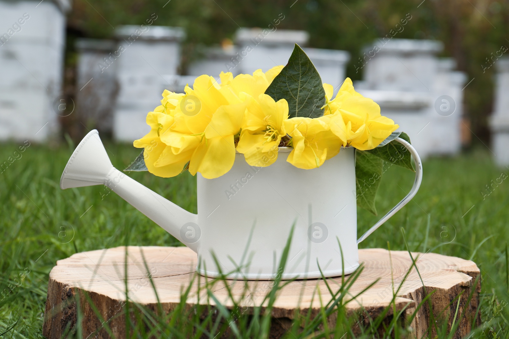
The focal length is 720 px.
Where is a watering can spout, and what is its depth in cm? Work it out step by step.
Pixel: (125, 186)
Edge pixels: (72, 154), (198, 239)
Apparent span = √((198 − 72)² + (239 − 154)²) = 152 px
True span ≈ 13.2 cm
Distance = focal length × true span ÷ apparent span = 720 × 13.2 ÷ 152 = 62.5 cm
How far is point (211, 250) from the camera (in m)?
0.607
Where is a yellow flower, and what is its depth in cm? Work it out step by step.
Pixel: (191, 122)
Edge pixels: (165, 166), (213, 78)
Apparent span = √((213 − 165)² + (166 − 78)²) = 100 px
True span ≈ 8.0 cm
Distance = focal length × true span ÷ apparent span = 720 × 8.0 ÷ 100 = 57.6 cm
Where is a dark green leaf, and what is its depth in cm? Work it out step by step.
Pixel: (299, 86)
Edge pixels: (295, 44), (308, 117)
Apparent span = √((308 − 295)² + (117 − 44)²) = 74 px
True span ≈ 6.1 cm
Distance = focal length × true span ÷ apparent span = 720 × 6.1 ÷ 74 = 59.4 cm
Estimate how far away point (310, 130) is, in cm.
57.5
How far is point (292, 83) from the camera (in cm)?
59.6
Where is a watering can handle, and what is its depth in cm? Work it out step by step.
Pixel: (409, 193)
Edge pixels: (359, 242), (418, 155)
Apparent span = √((418 − 359)² + (242 − 155)²) = 105 px
True span ≈ 9.3 cm
Distance = focal length × true span ÷ apparent span = 720 × 9.3 ÷ 105 = 63.8 cm
